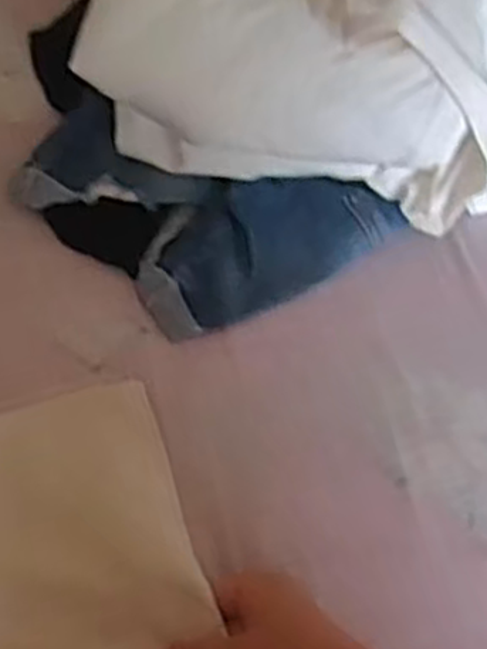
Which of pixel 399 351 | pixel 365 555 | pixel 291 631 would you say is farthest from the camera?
pixel 399 351

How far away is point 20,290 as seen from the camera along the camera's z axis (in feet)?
2.229

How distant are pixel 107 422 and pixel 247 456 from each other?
98 mm

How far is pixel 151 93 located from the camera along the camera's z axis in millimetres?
613

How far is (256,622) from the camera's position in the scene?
0.557 meters

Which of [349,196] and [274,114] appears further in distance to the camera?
[349,196]

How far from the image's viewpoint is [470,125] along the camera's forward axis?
2.109 ft

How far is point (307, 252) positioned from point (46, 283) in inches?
7.43

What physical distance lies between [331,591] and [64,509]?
172mm

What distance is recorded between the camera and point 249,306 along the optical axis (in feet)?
2.207

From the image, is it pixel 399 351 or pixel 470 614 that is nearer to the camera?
pixel 470 614

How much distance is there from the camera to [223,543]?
608mm

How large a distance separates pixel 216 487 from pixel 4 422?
5.57 inches

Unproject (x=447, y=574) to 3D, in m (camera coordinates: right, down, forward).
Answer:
(0.128, 0.157, 0.616)

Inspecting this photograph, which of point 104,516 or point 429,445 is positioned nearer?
point 104,516

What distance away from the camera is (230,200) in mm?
703

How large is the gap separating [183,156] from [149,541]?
278mm

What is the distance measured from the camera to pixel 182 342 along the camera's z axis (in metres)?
0.659

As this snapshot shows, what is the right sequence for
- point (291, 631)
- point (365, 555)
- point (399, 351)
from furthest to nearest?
1. point (399, 351)
2. point (365, 555)
3. point (291, 631)

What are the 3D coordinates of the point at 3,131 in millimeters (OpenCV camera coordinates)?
(-187, -150, 738)

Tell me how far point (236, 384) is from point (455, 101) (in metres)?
0.233

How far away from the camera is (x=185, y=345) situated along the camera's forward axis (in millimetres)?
658

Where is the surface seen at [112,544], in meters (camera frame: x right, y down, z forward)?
(-0.078, 0.132, 0.576)
